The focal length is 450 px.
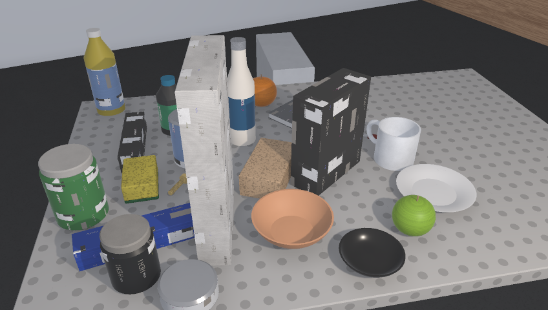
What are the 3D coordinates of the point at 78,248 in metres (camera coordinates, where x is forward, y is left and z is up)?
(0.681, 0.297, -0.142)

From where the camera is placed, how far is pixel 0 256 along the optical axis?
5.974ft

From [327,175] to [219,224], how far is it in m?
0.267

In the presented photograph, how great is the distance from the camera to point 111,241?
0.611m

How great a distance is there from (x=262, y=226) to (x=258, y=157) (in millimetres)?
160

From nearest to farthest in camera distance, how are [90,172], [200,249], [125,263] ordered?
[125,263] → [200,249] → [90,172]

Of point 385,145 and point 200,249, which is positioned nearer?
point 200,249

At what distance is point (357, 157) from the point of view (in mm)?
921

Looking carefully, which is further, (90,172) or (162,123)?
(162,123)

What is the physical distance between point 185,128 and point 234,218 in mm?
279

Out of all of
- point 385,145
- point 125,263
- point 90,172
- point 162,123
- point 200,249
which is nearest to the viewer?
point 125,263

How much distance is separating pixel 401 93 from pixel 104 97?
0.758 meters

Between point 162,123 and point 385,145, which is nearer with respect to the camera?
point 385,145

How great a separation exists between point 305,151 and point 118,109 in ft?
1.772

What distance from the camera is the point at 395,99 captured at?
1.168m

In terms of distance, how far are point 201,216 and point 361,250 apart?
26.9 centimetres

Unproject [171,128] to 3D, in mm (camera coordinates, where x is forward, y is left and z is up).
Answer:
(869, 199, 52)

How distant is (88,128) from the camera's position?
41.25 inches

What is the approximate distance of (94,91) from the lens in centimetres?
106.5

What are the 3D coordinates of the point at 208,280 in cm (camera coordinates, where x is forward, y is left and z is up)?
(63.8, 9.3, -17.9)

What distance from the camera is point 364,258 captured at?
0.713 m

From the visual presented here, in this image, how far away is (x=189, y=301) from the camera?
60.8cm

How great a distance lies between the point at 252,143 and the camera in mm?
995
